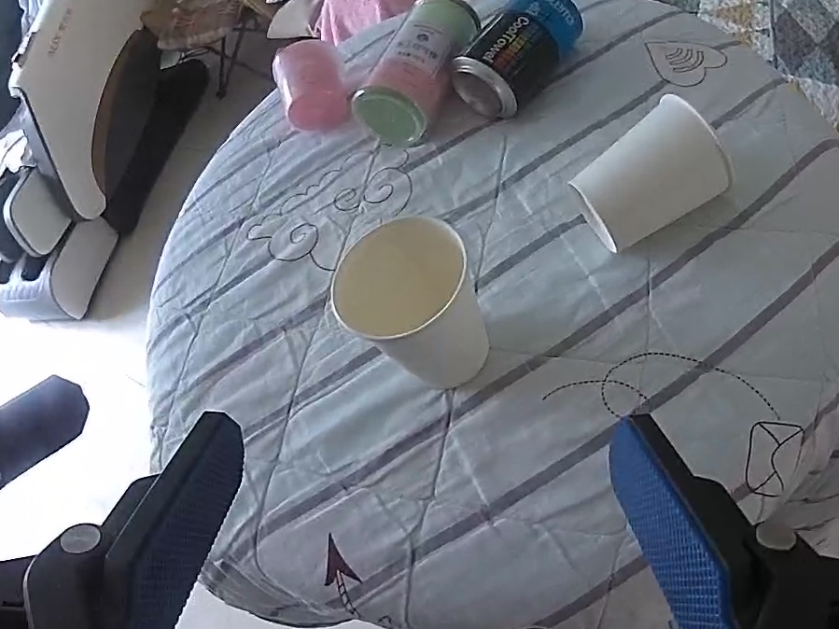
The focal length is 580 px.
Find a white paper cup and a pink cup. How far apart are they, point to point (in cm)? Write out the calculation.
White paper cup: at (399, 288), depth ≈ 29.2 cm
Pink cup: at (306, 70), depth ≈ 49.0 cm
Offset across the image ≈ 21.2 cm
Depth offset = 49.0 − 29.2 = 19.8 cm
Total distance = √(offset across the image² + depth offset²) = √(21.2² + 19.8²) = 29.0 cm
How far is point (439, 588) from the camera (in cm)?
28.3
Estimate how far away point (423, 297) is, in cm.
28.5
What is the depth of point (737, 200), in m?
0.342
